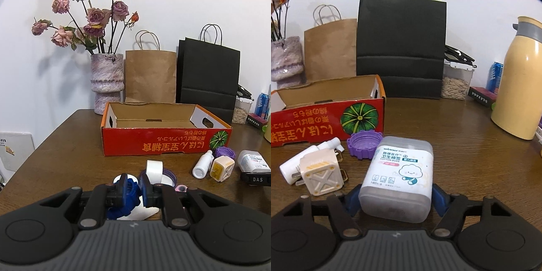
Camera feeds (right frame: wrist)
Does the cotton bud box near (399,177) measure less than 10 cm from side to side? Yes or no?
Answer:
yes
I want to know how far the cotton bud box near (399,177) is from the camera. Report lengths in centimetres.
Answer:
12.0 cm
